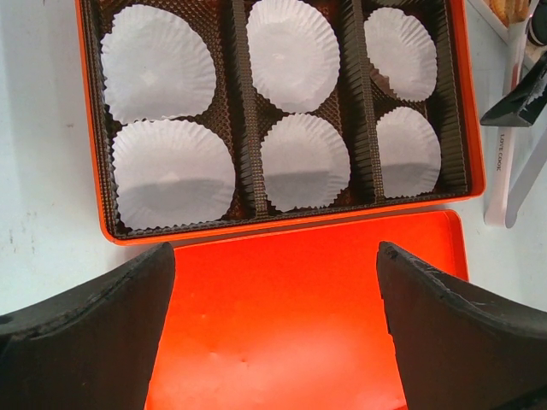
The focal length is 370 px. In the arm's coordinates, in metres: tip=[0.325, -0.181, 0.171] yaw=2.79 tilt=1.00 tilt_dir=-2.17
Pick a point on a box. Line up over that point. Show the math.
Box: at (474, 128)
Going straight down, the gripper lands at: (207, 241)
Gap right in the picture ≈ 0.233 m
Gap up in the picture ≈ 0.102 m
Picture right, in the arm's axes = (cos(yaw), sin(yaw)) = (cos(2.79), sin(2.79)) = (-0.939, 0.344)
Picture up, in the arm's axes = (-sin(yaw), cos(yaw)) = (-0.344, -0.939)
Move = gap right * picture right + gap up * picture up = 0.233 * (-0.939, 0.344) + 0.102 * (-0.344, -0.939) = (-0.254, -0.016) m
Goal = tip + move = (0.325, -0.181) + (-0.254, -0.016) = (0.071, -0.197) m
Distance to move = sqrt((-0.254)^2 + (-0.016)^2) = 0.255 m
Lined up before moving (within 0.02 m)? 0.255 >= 0.02, so no
